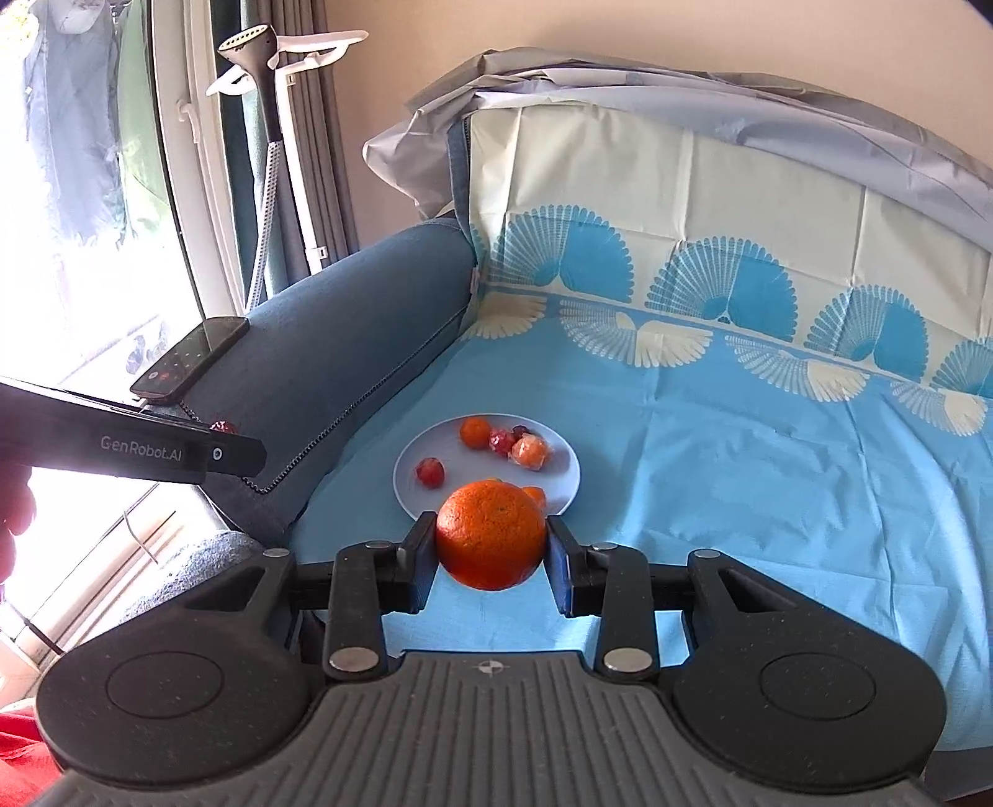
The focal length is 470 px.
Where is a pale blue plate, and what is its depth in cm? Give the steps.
Position in the image: (439, 441)
Edge pixels: (395, 467), (578, 463)
Span in pixels = √((578 - 395)² + (467 - 463)²) = 183 px
True span ≈ 20.0 cm
Depth = focal length × true span / span in pixels = 470 × 20.0 / 183 = 51.4 cm
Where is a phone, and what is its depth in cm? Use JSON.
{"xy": [191, 357], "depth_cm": 42.8}
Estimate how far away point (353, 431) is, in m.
0.58
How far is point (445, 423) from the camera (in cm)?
55.7
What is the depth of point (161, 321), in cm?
154.1
